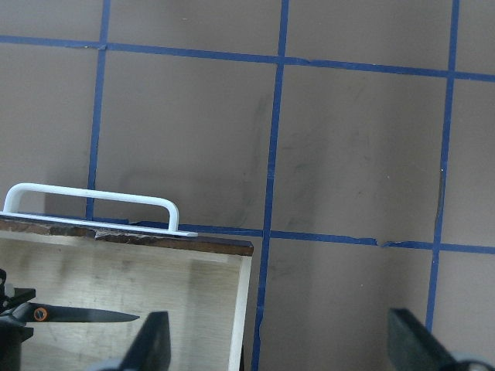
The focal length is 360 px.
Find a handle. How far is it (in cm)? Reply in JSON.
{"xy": [12, 199], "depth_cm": 34.4}
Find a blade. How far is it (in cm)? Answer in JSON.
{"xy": [29, 312], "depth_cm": 29.5}
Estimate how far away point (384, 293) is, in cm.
50.1
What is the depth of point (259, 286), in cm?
49.8
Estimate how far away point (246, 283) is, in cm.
35.5
